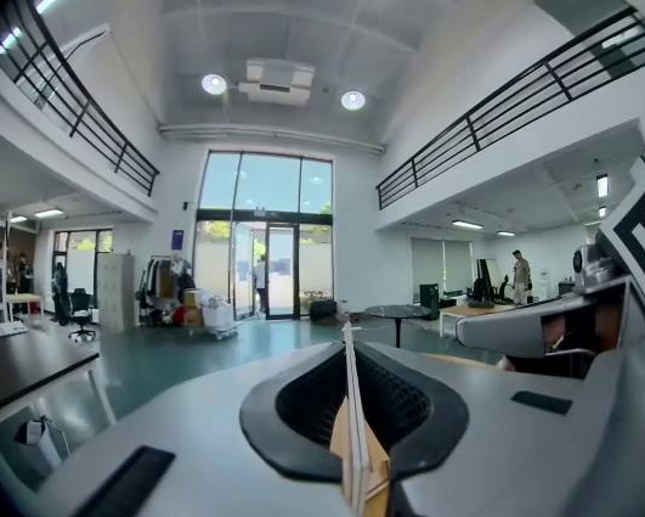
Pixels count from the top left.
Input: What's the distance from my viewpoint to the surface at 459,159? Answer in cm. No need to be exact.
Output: 222 centimeters
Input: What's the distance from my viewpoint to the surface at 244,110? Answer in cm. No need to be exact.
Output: 377 centimeters
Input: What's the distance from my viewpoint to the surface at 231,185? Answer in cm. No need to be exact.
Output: 412 centimeters
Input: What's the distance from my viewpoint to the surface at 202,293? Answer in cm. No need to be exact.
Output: 309 centimeters
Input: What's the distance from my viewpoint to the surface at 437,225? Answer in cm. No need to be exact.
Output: 470 centimeters
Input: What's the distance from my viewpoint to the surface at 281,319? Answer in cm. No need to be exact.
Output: 416 centimeters
